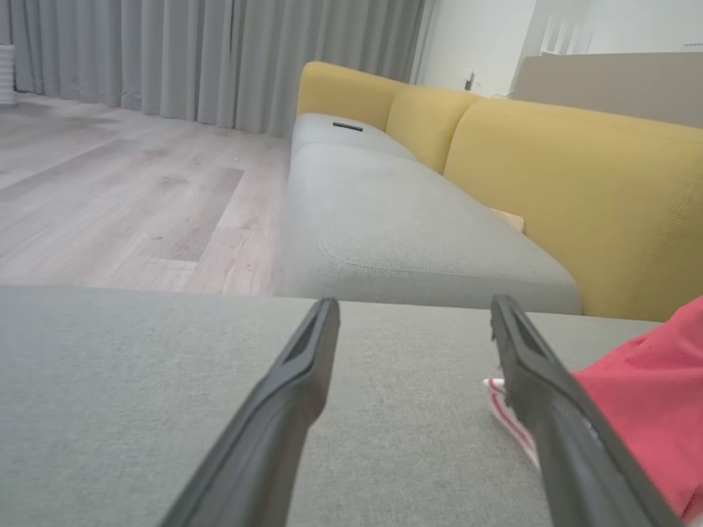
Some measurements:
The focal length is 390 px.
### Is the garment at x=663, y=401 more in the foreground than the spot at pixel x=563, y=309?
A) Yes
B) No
A

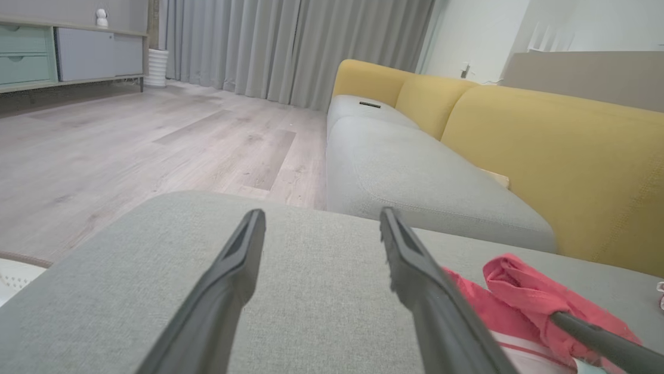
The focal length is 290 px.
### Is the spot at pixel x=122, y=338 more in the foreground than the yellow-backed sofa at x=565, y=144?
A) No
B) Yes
B

